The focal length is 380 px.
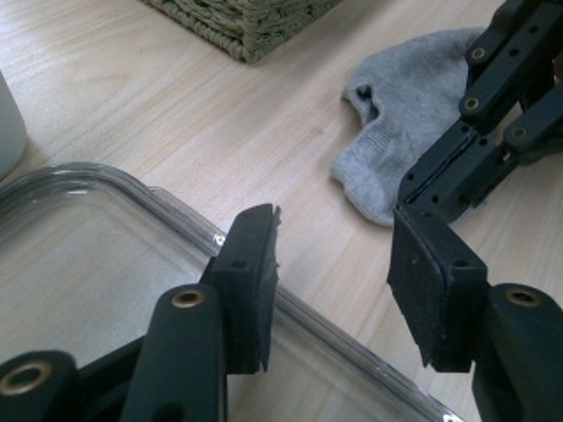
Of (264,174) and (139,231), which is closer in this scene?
(139,231)

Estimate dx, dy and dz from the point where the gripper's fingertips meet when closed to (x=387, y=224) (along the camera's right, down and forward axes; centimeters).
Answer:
(3.0, -0.1, 4.6)

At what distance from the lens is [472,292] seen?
0.065 m

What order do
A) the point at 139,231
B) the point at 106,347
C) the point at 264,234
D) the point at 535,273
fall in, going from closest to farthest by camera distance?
the point at 264,234, the point at 106,347, the point at 139,231, the point at 535,273

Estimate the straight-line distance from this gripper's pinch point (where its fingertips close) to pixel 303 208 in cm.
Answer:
4.8

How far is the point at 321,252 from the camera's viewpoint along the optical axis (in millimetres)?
150

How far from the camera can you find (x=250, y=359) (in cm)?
7.1

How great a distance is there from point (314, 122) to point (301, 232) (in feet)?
0.205

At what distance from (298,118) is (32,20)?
0.139m

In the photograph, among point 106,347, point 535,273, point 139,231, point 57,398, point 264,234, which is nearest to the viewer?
point 57,398

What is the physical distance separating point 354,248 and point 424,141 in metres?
0.068

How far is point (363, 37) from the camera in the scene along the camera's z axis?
0.231 meters

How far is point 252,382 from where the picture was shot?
12.0 centimetres

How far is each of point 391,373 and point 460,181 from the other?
0.073 meters

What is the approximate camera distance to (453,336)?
67 mm

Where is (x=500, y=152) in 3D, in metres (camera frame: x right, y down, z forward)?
(0.080, -0.022, 0.135)

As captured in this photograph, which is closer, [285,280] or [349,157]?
[285,280]

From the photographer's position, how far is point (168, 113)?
174mm

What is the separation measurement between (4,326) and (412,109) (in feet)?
0.617

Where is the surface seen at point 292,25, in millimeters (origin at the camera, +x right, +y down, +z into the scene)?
(6, -102, 209)

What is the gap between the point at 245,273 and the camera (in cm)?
6.9

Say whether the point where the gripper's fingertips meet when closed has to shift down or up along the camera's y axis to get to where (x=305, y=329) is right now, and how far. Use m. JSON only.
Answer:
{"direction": "down", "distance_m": 0.035}

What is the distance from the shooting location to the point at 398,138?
172 mm

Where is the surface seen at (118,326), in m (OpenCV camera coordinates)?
(-0.052, 0.037, 0.123)

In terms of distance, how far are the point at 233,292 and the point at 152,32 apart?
180mm

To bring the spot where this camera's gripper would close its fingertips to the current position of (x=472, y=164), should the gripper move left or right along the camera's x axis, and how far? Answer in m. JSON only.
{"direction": "right", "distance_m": 0.055}

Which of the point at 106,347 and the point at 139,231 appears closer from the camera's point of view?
the point at 106,347
